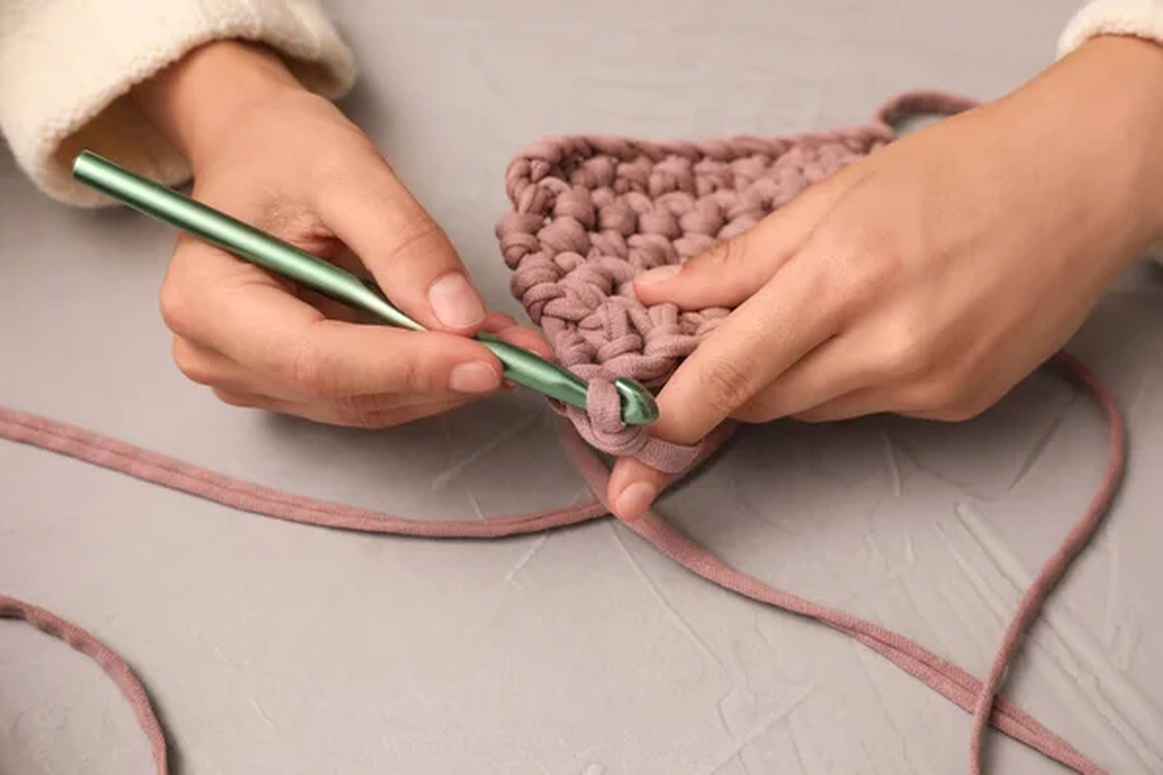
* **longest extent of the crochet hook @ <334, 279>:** 15.0 cm.
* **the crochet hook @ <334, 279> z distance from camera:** 37.6 cm.
